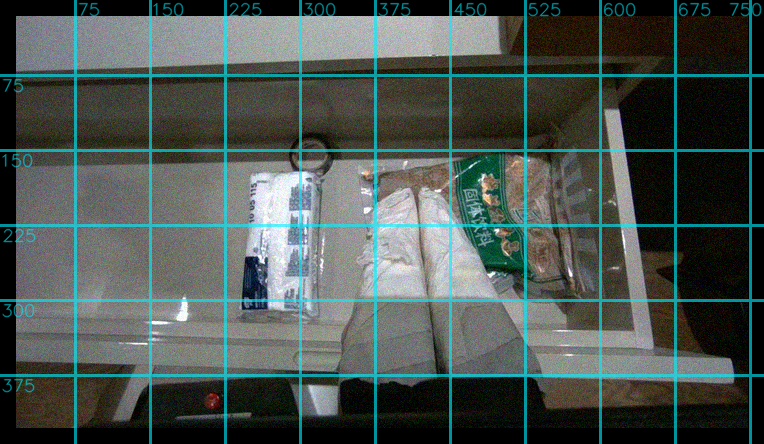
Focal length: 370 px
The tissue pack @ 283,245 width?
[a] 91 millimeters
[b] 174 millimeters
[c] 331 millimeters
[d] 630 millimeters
[a] 91 millimeters
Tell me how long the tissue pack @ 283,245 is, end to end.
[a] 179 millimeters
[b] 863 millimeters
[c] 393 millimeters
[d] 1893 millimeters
[a] 179 millimeters
